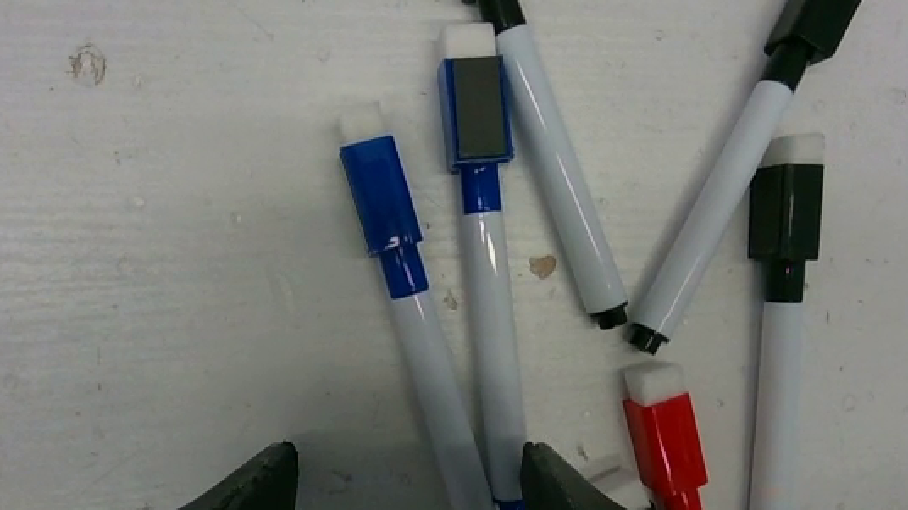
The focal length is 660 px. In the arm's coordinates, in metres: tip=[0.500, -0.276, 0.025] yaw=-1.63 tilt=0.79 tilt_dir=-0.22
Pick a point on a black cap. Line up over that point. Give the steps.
Black cap: pixel (819, 12)
Going straight down, the gripper lands at: (413, 445)
Error right in the picture ≈ 0.092 m
Error up in the picture ≈ 0.103 m
Picture right, in the arm's axes = (cos(yaw), sin(yaw)) = (cos(-1.63), sin(-1.63)) = (-0.059, -0.998)
Picture up, in the arm's axes = (-sin(yaw), cos(yaw)) = (0.998, -0.059)
Move = error right * picture right + error up * picture up = 0.092 * (-0.059, -0.998) + 0.103 * (0.998, -0.059) = (0.097, -0.098) m
Goal = tip + move = (0.500, -0.276) + (0.097, -0.098) = (0.597, -0.374) m
Length of the move = sqrt(0.097^2 + (-0.098)^2) = 0.138 m
Lined up to begin with (within 0.02 m)? 0.138 >= 0.02, so no
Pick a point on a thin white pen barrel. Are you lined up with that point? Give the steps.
Thin white pen barrel: pixel (536, 109)
Going straight down, the gripper lands at: (413, 445)
Error right in the picture ≈ 0.025 m
Error up in the picture ≈ 0.078 m
Picture right, in the arm's axes = (cos(yaw), sin(yaw)) = (cos(-1.63), sin(-1.63)) = (-0.059, -0.998)
Picture up, in the arm's axes = (-sin(yaw), cos(yaw)) = (0.998, -0.059)
Move = error right * picture right + error up * picture up = 0.025 * (-0.059, -0.998) + 0.078 * (0.998, -0.059) = (0.076, -0.030) m
Goal = tip + move = (0.500, -0.276) + (0.076, -0.030) = (0.576, -0.306) m
Length of the move = sqrt(0.076^2 + (-0.030)^2) = 0.082 m
Lined up (within 0.02 m)? 0.082 >= 0.02, so no
